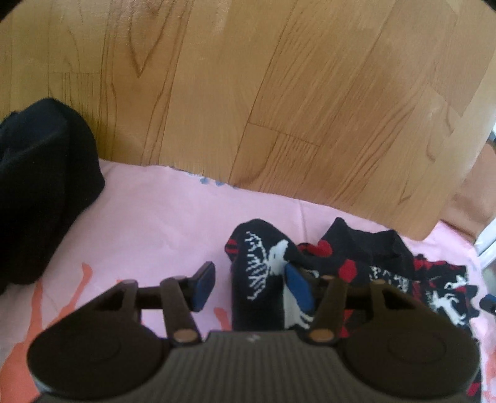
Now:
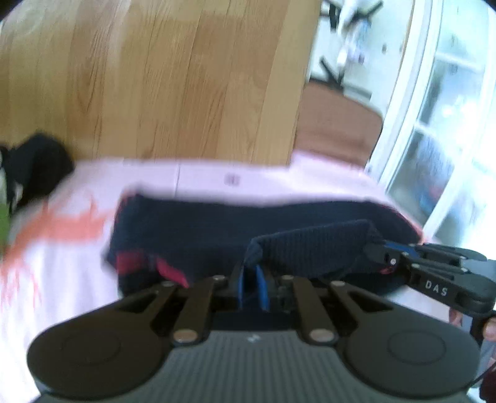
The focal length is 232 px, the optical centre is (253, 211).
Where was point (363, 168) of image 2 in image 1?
[472, 243]
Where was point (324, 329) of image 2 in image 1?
on the gripper
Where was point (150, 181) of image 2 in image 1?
hidden
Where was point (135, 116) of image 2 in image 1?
[243, 103]
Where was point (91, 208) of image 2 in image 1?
hidden
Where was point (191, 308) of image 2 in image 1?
on the gripper
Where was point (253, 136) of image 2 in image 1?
[409, 193]
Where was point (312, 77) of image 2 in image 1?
[490, 134]
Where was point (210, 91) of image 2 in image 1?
[390, 107]
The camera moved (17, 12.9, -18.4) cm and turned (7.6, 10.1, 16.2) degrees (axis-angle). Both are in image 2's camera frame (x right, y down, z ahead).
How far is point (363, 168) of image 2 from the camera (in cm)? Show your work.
Match in image 1: (472, 243)
Lens distortion: too large to triangulate
Estimated depth ~ 69.6 cm
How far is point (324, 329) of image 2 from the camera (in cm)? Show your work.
Match in image 1: it moves with the camera, so can't triangulate
Estimated depth ~ 6.0 cm
